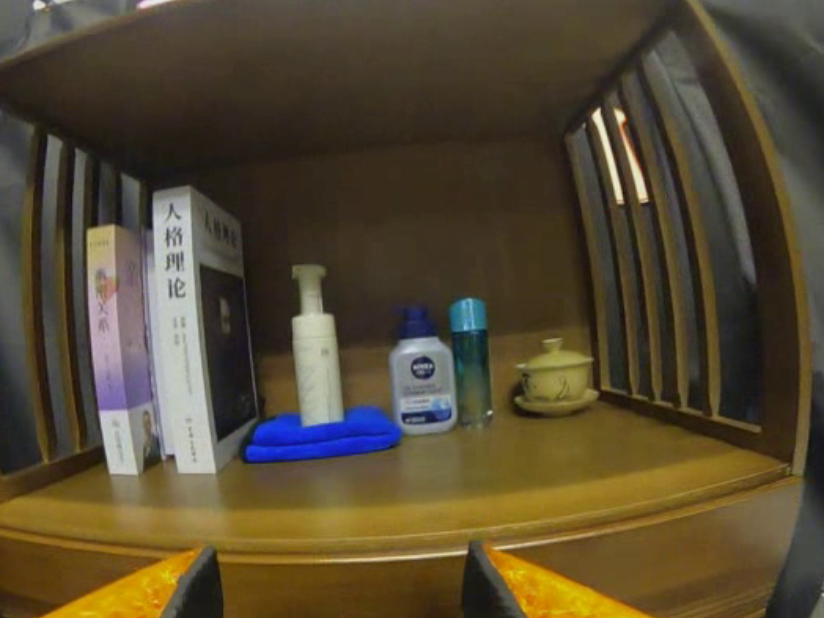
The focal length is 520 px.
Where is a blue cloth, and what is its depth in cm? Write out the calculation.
Pixel: (285, 437)
Opposite edges: (249, 441), (397, 426)
Span in pixels = √((397 - 249)² + (441 - 426)²) = 149 px
True span ≈ 12.6 cm
Depth = focal length × true span / span in pixels = 520 × 12.6 / 149 = 44.0 cm
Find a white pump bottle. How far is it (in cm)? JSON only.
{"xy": [313, 332], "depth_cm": 48.2}
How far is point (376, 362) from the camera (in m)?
0.579
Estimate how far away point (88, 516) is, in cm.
28.6
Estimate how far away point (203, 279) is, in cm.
41.4
